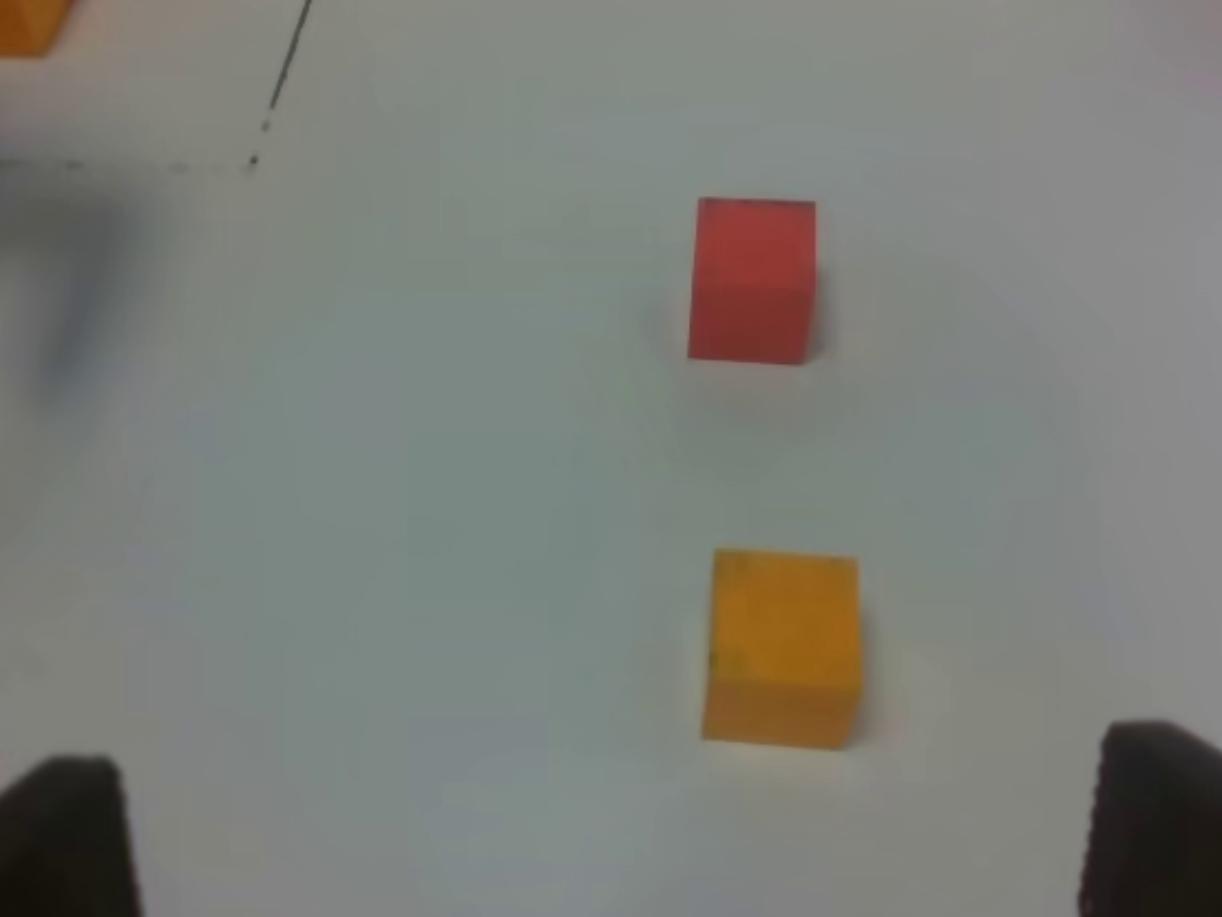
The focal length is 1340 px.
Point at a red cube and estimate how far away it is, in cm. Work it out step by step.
Position in the image: (750, 277)
Edges: (750, 360), (759, 199)
Size in the image = √((759 − 750)² + (360 − 199)²) = 161 px
Physical size ≈ 5.4 cm
Distance from the camera = focal length × physical size ÷ size in the image = 1340 × 5.4 ÷ 161 = 44.9 cm
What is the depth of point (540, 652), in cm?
39.5
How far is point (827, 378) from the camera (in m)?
0.462
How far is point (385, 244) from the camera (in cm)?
50.4
